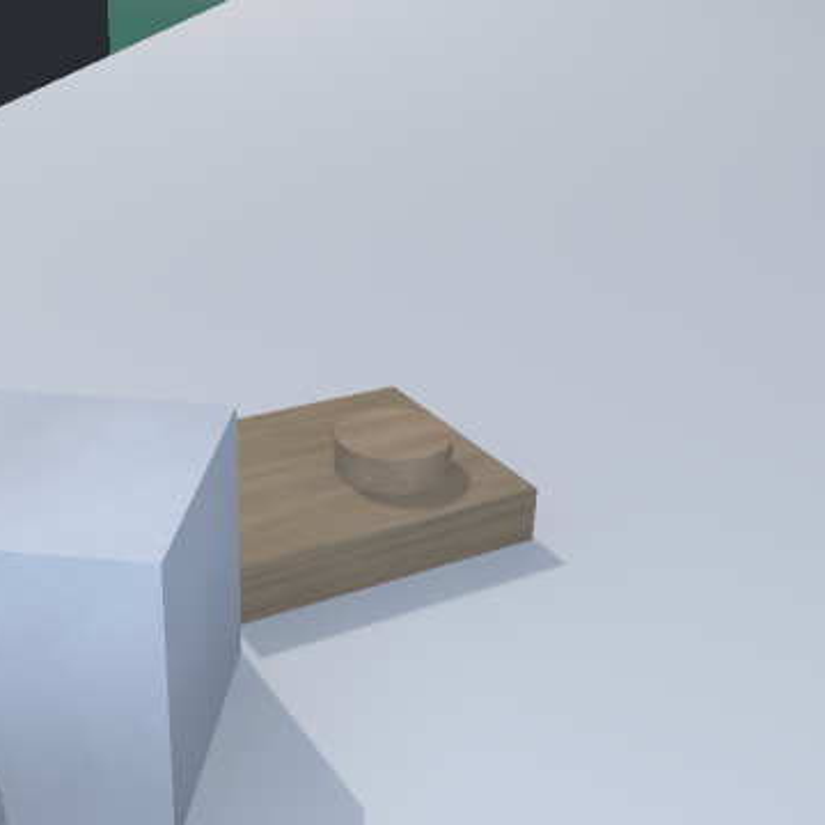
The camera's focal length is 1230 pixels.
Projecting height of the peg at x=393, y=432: 0.7 cm
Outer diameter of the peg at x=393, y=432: 2.4 cm
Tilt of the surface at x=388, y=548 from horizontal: 90 deg
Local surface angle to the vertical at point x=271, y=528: 90 deg
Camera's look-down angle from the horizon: 25 deg
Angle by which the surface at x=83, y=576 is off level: 90 deg
